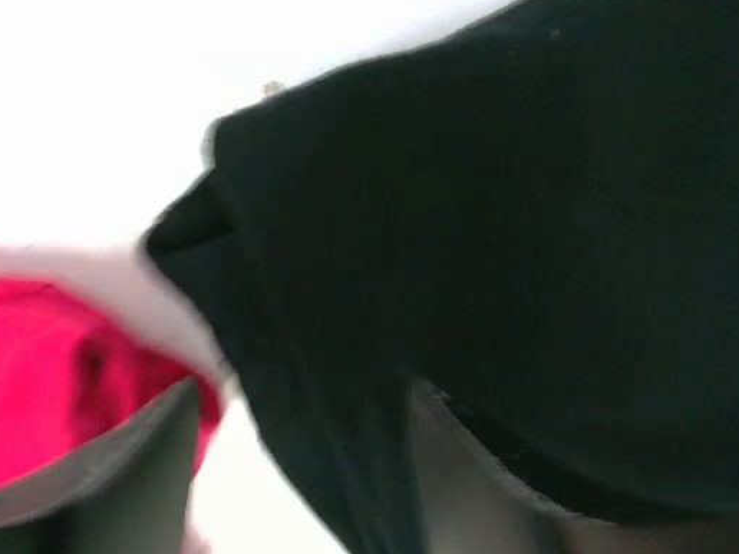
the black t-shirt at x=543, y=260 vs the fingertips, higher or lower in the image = higher
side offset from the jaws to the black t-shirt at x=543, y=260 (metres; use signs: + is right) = +0.061
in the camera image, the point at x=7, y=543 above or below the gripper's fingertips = below
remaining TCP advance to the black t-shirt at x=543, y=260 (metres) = 0.021
